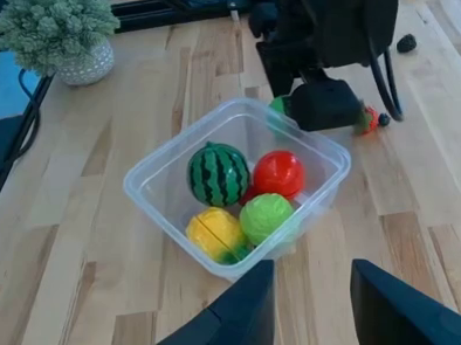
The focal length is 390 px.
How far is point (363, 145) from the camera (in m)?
0.47
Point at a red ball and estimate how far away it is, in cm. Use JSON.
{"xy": [277, 172], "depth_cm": 38.8}
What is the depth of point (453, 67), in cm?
54.0
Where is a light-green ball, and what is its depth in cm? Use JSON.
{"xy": [268, 215], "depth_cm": 35.3}
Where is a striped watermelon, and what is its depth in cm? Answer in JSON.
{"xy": [218, 172], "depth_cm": 37.3}
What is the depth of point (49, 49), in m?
0.54
